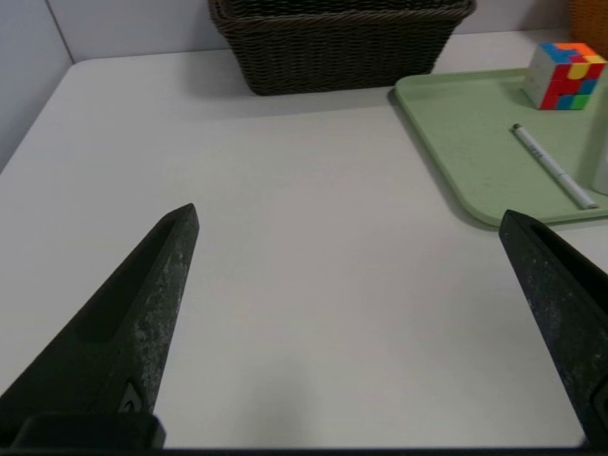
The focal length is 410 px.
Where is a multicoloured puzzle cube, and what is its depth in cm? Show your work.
Pixel: (566, 68)
Endpoints: (546, 109), (578, 43)
Size in the image = sqrt((578 - 546)^2 + (109 - 43)^2) = 73 px
True size ≈ 8.0 cm
Distance = focal length * true size / size in the image = 410 * 8.0 / 73 = 44.9 cm
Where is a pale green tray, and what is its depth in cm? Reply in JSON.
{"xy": [465, 106], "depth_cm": 47.2}
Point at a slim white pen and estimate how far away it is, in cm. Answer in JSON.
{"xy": [574, 190], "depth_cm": 35.3}
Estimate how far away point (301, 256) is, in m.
0.32
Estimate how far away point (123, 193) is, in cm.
37.5
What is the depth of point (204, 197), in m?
0.37
